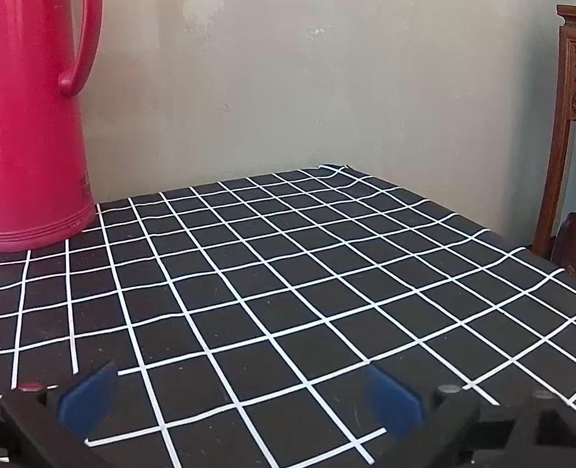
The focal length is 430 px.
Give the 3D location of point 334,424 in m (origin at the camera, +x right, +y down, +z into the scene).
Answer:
(0.023, 0.088, 0.187)

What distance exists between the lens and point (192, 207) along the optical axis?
0.460m

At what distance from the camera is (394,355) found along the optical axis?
235 mm

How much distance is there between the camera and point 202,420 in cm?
18.7

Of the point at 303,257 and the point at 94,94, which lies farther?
the point at 94,94

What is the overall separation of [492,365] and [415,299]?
80 millimetres

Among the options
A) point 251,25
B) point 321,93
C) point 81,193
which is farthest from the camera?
point 321,93

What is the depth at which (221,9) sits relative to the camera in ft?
1.607

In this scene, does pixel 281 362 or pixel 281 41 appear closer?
pixel 281 362

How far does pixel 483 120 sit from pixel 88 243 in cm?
73.6

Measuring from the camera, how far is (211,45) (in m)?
0.500

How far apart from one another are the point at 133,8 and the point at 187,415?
45.4 cm

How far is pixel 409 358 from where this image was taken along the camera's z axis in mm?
231

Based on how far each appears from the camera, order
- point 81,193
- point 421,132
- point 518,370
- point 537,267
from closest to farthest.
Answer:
point 518,370
point 537,267
point 81,193
point 421,132

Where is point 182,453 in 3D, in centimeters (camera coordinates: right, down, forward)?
(-4.5, 9.5, 16.8)

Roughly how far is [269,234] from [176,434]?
0.235 metres

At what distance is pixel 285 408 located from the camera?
196 mm

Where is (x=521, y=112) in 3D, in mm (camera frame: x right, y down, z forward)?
(517, -270, 830)

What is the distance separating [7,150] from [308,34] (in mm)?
412

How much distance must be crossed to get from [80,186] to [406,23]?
54.5cm

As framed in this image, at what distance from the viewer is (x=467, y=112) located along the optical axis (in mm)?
747

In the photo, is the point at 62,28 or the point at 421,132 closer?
the point at 62,28

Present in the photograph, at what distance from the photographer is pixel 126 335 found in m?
0.247
